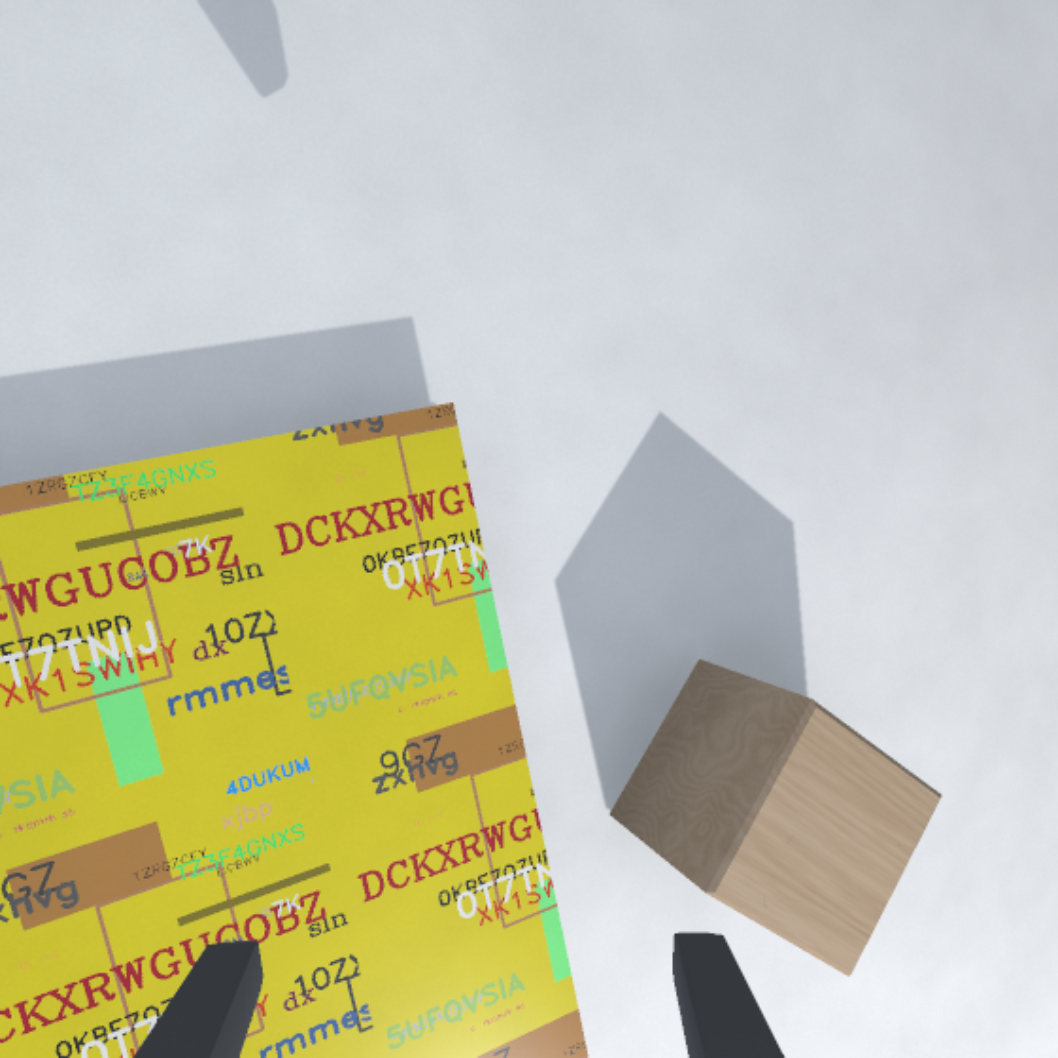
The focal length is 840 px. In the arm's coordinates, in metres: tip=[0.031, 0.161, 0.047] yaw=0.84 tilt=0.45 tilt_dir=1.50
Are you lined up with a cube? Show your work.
Cube: at (777, 811)
Where the gripper would land: (369, 781)
Gap right in the picture ≈ 0.094 m
Gap up in the picture ≈ -0.008 m
Picture right, in the arm's axes = (cos(yaw), sin(yaw)) = (cos(0.84), sin(0.84)) = (0.667, 0.745)
Picture up, in the arm's axes = (-sin(yaw), cos(yaw)) = (-0.745, 0.667)
Move = gap right × picture right + gap up × picture up = 0.094 × (0.667, 0.745) + (-0.008) × (-0.745, 0.667) = (0.069, 0.065) m
Goal = tip + move = (0.031, 0.161) + (0.069, 0.065) = (0.100, 0.226) m
Length of the move = √(0.069² + 0.065²) = 0.095 m
Lined up (within 0.02 m)? 0.095 ≥ 0.02, so no
